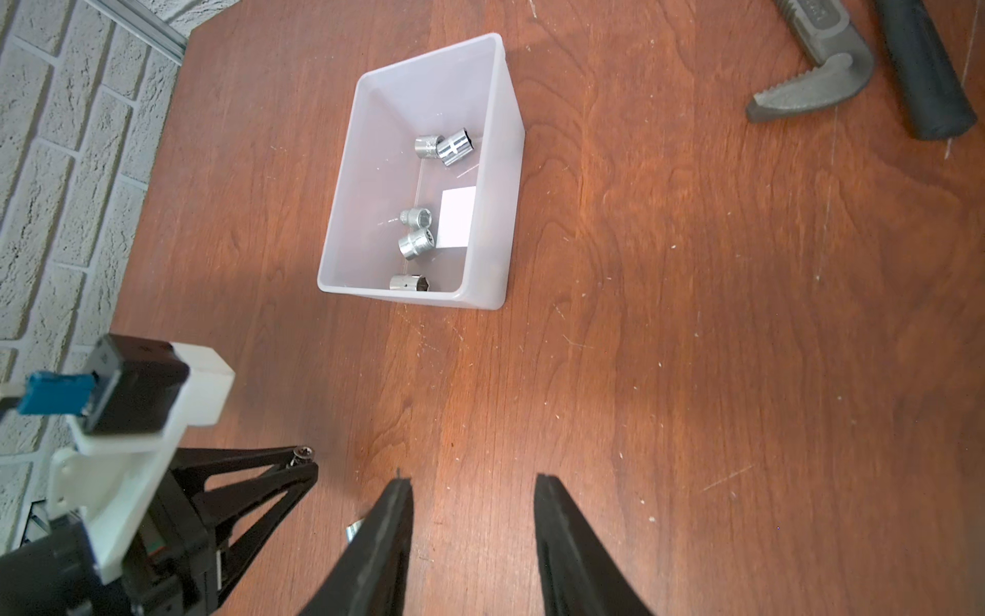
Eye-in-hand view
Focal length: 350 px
Prompt: What's the approach distance from the fingertips to the white square at (x=459, y=197) in m?
Response: 0.214 meters

Prompt: In the gripper's own coordinates, how far up or down is the short socket at (x=415, y=242) from its approach axis in m?
Response: 0.007 meters up

Prompt: How far must the arm move sideways so the gripper is aligned with the short socket at (x=415, y=242) in m?
Response: 0.049 meters to the left

Prompt: Give the horizontal offset in the image from the fingertips to the white square at (x=459, y=197). Report lengths in m.
Response: 0.015 meters to the left

Prompt: The gripper should point straight at the storage box at (x=446, y=91). How far must it move in each in-plane direction in m?
Response: 0.023 meters to the left, 0.103 meters up

